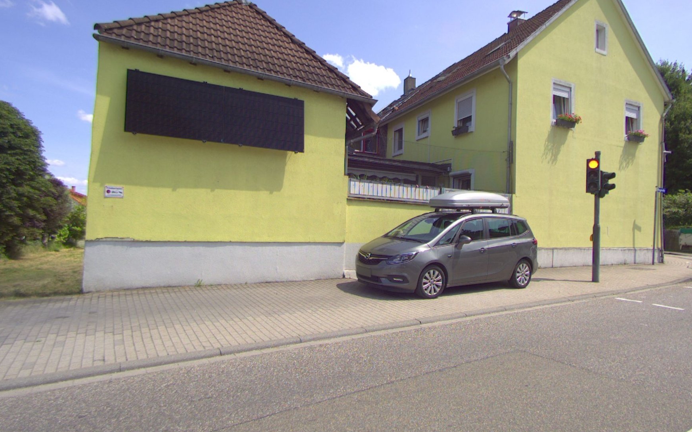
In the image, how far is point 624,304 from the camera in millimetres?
7413

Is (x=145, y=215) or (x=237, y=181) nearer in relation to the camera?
(x=145, y=215)

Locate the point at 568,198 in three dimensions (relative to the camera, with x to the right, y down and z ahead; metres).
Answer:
(7.37, -0.55, 13.14)

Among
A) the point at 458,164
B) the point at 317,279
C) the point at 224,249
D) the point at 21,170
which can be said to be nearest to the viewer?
the point at 224,249

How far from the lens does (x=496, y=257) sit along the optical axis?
27.9 feet

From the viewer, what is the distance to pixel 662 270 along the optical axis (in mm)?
11706

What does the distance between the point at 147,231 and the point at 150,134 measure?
5.73ft

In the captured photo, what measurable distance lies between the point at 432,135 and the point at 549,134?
4444 millimetres

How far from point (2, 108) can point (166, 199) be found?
1301 inches

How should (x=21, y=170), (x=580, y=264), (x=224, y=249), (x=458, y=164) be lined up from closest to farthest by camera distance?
(x=224, y=249), (x=580, y=264), (x=458, y=164), (x=21, y=170)

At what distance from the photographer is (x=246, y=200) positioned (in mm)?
8122

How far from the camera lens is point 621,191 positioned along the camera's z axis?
14.5m

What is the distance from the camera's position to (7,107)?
99.8ft

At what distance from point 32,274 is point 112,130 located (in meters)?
20.9

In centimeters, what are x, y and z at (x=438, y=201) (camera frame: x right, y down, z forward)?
(195, -30, 827)

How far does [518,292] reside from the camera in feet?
27.1

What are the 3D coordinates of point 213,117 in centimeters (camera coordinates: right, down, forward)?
(-264, -188, 768)

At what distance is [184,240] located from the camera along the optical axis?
7.61 meters

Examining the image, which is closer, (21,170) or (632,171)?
(632,171)

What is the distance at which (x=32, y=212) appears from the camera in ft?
101

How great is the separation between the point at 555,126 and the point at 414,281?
867cm

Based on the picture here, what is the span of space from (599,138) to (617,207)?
102 inches

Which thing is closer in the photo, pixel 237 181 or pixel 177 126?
pixel 177 126
